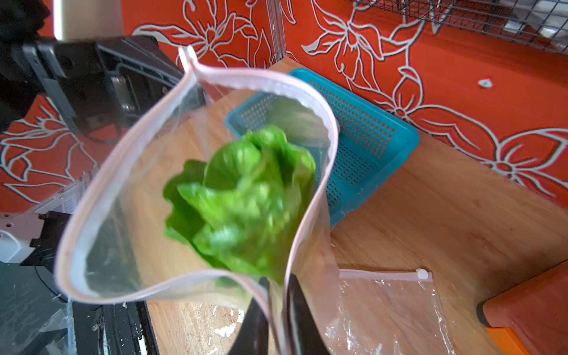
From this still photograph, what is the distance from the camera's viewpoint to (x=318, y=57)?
26.14 inches

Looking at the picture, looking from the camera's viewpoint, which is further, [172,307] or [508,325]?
[172,307]

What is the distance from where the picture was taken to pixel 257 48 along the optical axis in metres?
0.751

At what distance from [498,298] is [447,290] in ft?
0.192

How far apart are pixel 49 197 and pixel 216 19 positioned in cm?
71.4

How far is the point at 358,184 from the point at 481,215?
22.5 cm

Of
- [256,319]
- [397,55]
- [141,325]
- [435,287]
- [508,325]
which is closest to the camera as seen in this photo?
[256,319]

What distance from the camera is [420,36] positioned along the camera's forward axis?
0.415 metres

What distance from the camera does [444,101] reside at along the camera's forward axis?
443mm

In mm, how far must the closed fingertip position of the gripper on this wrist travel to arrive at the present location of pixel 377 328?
329

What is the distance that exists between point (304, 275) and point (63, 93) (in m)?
0.208

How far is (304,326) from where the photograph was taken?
0.215ft

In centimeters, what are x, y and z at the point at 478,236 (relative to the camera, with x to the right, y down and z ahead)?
(36.5, 10.7, 36.1)

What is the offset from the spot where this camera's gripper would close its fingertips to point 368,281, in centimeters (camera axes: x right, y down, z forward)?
(16.1, 12.9, 25.8)

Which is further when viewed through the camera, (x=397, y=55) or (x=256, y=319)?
(x=397, y=55)

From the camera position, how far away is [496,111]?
1.258 ft

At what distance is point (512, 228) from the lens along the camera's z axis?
1.174 feet

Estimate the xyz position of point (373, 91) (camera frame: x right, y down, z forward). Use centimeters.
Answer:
(27.4, -21.6, 56.8)

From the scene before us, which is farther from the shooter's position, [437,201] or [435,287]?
[437,201]

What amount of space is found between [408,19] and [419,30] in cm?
3.3

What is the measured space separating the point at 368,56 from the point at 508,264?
19.44 inches

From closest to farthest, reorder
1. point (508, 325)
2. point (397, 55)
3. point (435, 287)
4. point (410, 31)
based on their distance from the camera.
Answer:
point (508, 325) → point (435, 287) → point (410, 31) → point (397, 55)

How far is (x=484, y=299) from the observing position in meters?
0.314

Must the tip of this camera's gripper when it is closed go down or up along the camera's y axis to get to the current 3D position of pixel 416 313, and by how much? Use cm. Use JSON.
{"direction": "down", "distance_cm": 16.0}

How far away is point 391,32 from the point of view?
45.1 centimetres

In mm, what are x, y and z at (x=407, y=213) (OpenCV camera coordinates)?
(262, 76, 402)

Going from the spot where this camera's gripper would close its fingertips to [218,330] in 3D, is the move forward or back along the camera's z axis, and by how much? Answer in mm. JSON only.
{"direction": "forward", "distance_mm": 259}
